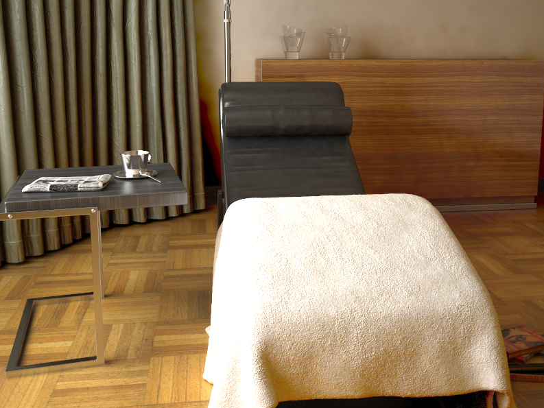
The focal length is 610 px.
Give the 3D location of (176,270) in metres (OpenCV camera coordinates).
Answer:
(-0.41, 0.29, 2.68)

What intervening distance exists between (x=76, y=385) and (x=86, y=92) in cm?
162

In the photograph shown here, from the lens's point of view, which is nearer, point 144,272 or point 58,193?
point 58,193

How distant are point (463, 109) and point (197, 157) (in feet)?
5.14

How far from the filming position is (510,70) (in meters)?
3.43

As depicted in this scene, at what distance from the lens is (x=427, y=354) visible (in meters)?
1.39

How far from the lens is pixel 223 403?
54.9 inches

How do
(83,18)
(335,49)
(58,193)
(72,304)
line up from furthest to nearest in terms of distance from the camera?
1. (335,49)
2. (83,18)
3. (72,304)
4. (58,193)

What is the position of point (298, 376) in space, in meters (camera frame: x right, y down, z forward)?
(0.06, 0.37, 1.36)

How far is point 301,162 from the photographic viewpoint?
2.57 m

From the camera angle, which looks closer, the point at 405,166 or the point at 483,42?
the point at 405,166

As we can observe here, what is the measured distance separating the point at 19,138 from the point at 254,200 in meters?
1.43

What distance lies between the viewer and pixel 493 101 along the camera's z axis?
11.4ft

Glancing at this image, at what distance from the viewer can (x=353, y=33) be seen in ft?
12.2

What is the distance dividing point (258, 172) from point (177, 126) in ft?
3.51

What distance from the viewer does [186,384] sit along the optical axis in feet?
5.88

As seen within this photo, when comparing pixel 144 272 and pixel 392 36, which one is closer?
pixel 144 272

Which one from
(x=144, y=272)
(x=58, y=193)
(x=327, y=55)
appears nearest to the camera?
(x=58, y=193)

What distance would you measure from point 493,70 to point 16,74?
2.53 metres

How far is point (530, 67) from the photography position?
344 centimetres

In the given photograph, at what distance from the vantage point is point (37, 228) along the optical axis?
279 centimetres

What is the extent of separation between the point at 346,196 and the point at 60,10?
1779 mm

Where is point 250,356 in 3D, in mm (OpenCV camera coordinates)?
(-47, 325, 1339)
